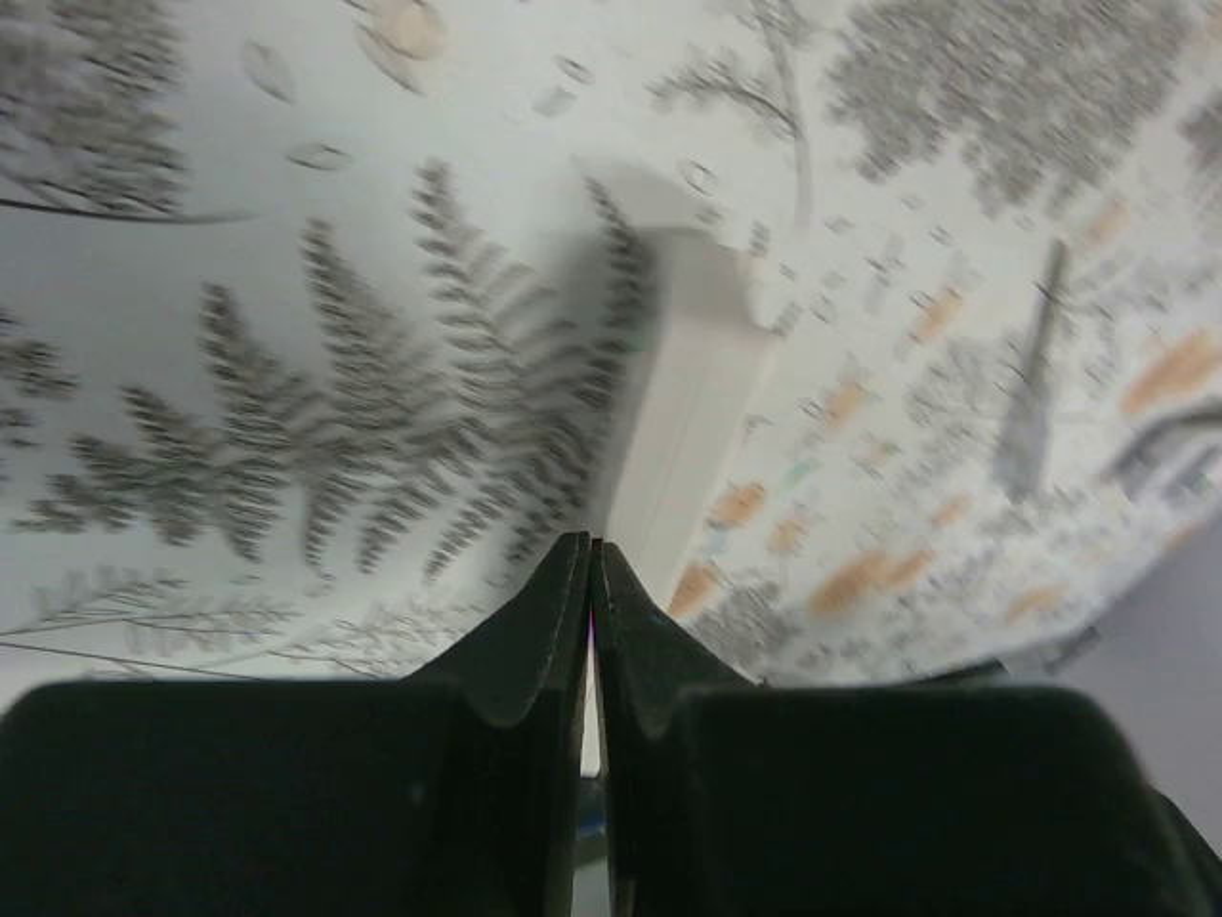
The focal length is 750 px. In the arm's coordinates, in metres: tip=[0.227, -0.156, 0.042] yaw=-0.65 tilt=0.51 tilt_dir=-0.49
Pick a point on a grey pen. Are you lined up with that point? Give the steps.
Grey pen: at (1020, 457)
Spot straight below the gripper: (525, 461)
Offset right in the picture ~ 0.220 m
Offset up in the picture ~ -0.103 m
Picture right, in the arm's axes = (cos(yaw), sin(yaw)) = (cos(-0.65), sin(-0.65)) = (0.796, -0.605)
Picture up, in the arm's axes = (-sin(yaw), cos(yaw)) = (0.605, 0.796)
Move = offset right * picture right + offset up * picture up = 0.220 * (0.796, -0.605) + (-0.103) * (0.605, 0.796) = (0.113, -0.215) m
New position = tip + move = (0.227, -0.156) + (0.113, -0.215) = (0.340, -0.371) m
Length of the move = sqrt(0.113**2 + (-0.215)**2) = 0.243 m
Lined up (within 0.02 m)? 0.243 >= 0.02, so no
